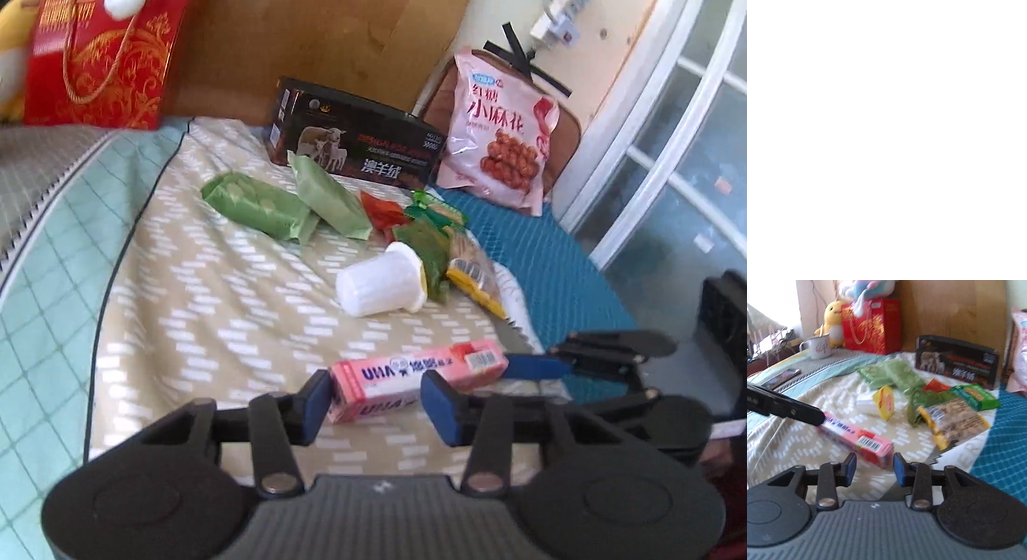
### Between the mug located at column 819, row 346 and the yellow biscuit pack located at column 956, row 422, which is further from where the shot was taken? Tell me briefly.
It would be the mug.

### Where along the depth axis is the candy box located at column 861, row 439, counting from the camera? Tell me briefly.
6.5 inches, roughly.

### From this vantage point, how far off is point column 780, row 377? Tell me briefly.
14.9 inches.

### Quick check: how far is point column 979, row 393 from the yellow biscuit pack located at column 956, row 422? Tell me briefly.
approx 4.1 inches

### I'm checking: point column 882, row 346 further than 10 inches from the camera?
yes

### Looking at this photo, would you say point column 840, row 456 is nearer to the camera than point column 979, row 393?
yes

